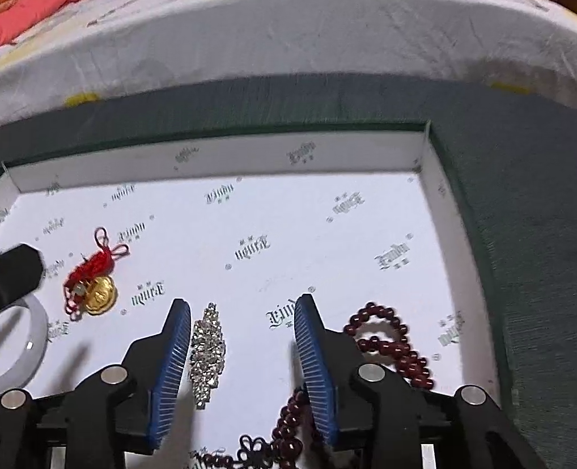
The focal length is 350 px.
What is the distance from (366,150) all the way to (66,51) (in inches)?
18.14

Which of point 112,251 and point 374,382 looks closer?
point 374,382

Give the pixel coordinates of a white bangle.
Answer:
(17, 352)

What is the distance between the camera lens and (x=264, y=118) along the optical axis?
29.4 centimetres

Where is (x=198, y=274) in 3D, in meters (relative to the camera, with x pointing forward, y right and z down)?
(0.172, -0.046, 0.020)

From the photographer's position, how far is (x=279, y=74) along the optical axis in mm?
357

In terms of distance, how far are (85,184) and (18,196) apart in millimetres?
82

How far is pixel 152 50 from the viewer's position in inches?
14.40

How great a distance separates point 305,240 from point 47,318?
0.152 m

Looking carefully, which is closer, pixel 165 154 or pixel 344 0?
pixel 165 154

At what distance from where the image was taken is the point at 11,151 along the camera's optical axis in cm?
32.1

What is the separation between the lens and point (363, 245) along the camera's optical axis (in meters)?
0.174

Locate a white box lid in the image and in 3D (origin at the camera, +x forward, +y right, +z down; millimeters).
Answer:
(295, 159), at (206, 4, -45)

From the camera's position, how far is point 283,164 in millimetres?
210

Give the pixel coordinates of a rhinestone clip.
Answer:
[207, 352]

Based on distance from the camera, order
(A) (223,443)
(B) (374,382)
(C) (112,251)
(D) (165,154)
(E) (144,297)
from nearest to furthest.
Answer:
1. (B) (374,382)
2. (A) (223,443)
3. (E) (144,297)
4. (C) (112,251)
5. (D) (165,154)

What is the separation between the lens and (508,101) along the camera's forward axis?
29.5 cm

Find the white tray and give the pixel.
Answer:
(351, 159)

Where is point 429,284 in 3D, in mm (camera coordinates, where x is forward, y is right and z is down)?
(156, 68, 24)

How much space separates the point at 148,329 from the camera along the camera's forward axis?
0.153m

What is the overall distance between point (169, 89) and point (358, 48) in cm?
22.3
